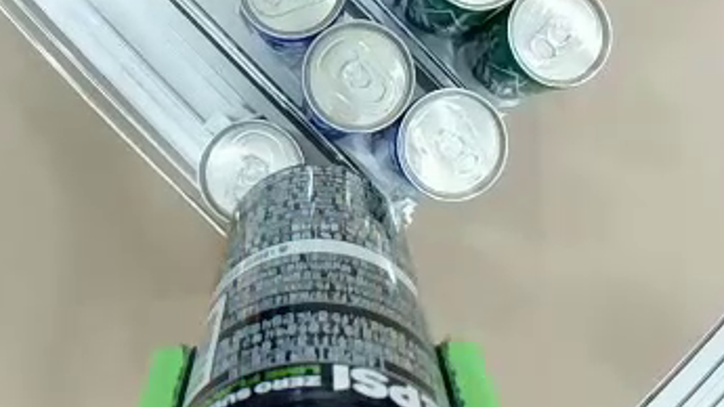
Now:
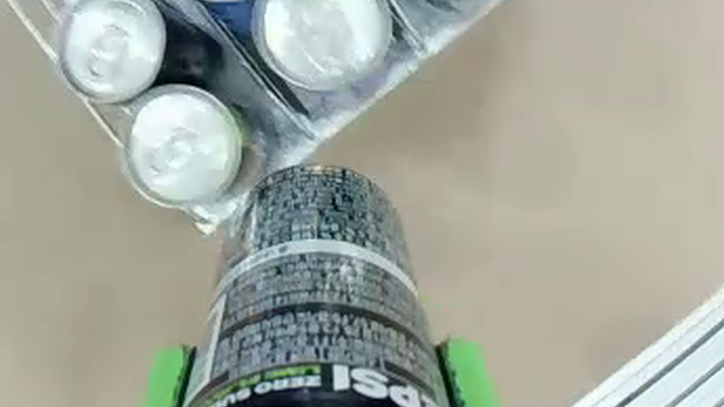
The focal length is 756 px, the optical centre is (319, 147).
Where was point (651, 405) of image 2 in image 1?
[668, 403]
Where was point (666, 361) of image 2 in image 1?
[678, 361]
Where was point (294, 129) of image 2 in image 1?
hidden
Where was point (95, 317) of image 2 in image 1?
hidden
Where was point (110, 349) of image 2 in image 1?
out of view
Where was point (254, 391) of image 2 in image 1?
on the gripper
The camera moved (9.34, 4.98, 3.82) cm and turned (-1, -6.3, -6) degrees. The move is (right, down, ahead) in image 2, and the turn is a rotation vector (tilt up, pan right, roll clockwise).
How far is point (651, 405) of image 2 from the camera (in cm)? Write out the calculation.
In image 1: (668, 403)
Lens distortion: too large to triangulate
Depth ~ 54.4 cm
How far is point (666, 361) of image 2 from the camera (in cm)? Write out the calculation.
In image 1: (678, 361)
Lens distortion: too large to triangulate
Depth ~ 54.4 cm
